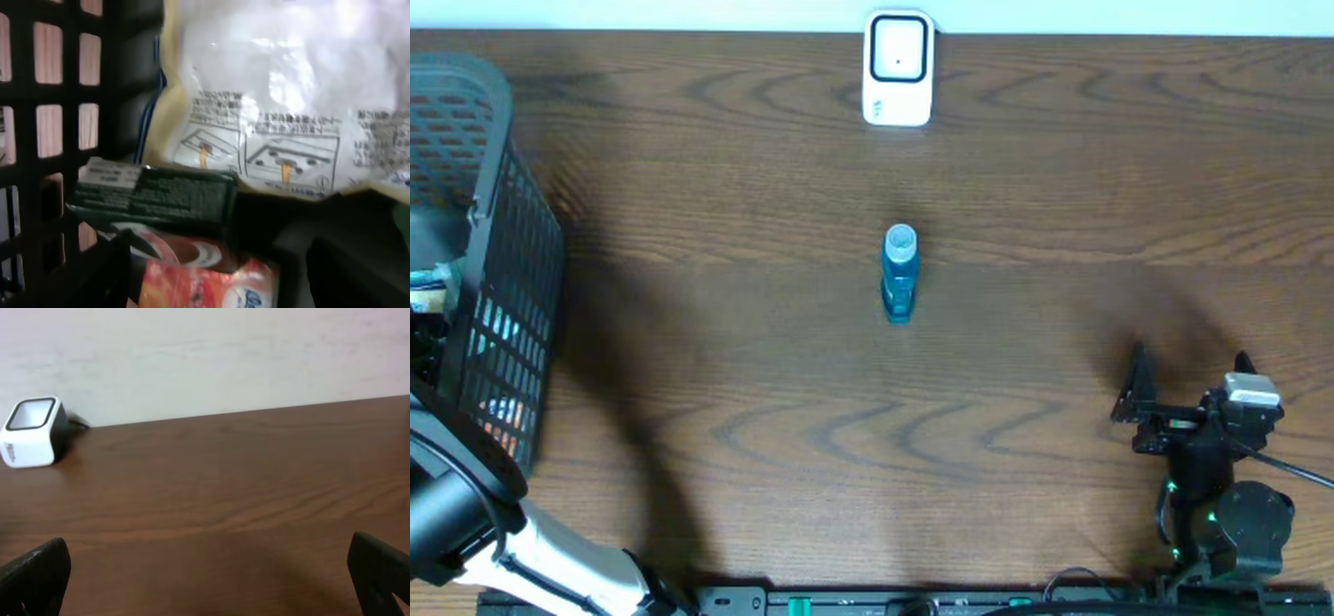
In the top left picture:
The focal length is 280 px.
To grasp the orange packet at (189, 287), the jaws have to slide left.
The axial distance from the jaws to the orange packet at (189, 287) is 3.3 centimeters.
